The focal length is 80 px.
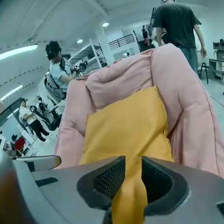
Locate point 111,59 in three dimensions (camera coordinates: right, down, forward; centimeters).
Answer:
(-9.1, -167.9, 235.6)

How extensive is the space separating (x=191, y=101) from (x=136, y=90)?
23.0cm

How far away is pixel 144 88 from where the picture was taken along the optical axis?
29.4 cm

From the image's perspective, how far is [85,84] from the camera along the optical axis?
47.5cm

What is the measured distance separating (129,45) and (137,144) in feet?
16.63

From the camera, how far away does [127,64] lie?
332mm

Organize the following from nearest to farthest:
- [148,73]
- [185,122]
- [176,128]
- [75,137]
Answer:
[185,122] → [176,128] → [148,73] → [75,137]

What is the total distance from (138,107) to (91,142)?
0.20 m

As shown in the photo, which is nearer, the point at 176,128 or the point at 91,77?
the point at 176,128

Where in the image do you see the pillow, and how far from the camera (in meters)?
(121, 126), 0.218 meters

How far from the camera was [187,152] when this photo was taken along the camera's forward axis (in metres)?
0.11

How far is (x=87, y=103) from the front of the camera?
1.514 ft

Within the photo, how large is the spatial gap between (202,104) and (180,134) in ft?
0.34

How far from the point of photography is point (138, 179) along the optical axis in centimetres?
11.6

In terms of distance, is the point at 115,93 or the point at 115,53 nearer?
the point at 115,93

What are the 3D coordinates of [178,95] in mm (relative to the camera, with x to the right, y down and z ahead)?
(195, -55, 182)

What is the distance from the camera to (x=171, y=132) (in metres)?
0.21

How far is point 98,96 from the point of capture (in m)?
0.43
